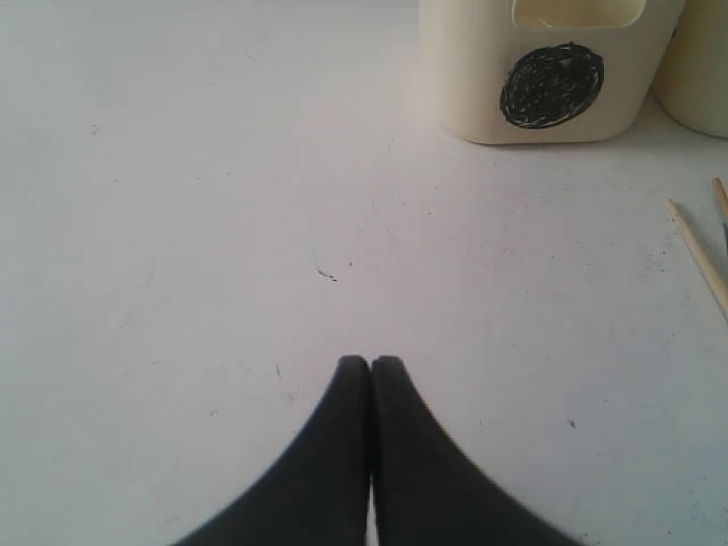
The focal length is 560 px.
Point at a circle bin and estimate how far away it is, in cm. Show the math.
Location: (547, 68)
Opposite edges: (425, 72), (654, 72)
Apparent span = 654 − 425 = 229 px
True span ≈ 15.7 cm
Distance = focal length × true span ÷ apparent span = 560 × 15.7 ÷ 229 = 38.4 cm
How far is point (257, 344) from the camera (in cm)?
28.3
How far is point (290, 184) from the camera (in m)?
0.385
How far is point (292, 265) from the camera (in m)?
0.325
